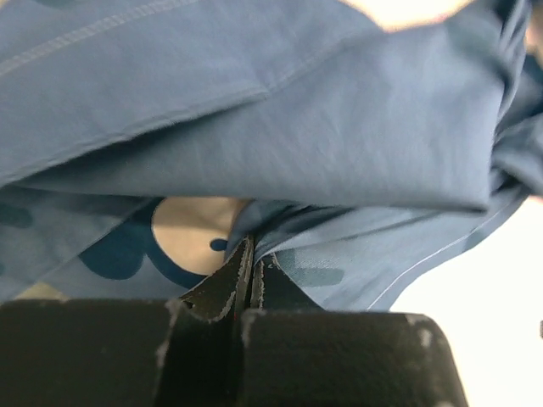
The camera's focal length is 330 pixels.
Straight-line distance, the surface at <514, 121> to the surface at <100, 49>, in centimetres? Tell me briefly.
About 21.2 centimetres apart.

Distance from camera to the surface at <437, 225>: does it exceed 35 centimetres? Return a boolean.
false

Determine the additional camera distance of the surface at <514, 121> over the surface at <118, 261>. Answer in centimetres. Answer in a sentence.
The surface at <514, 121> is farther by 3.6 centimetres.

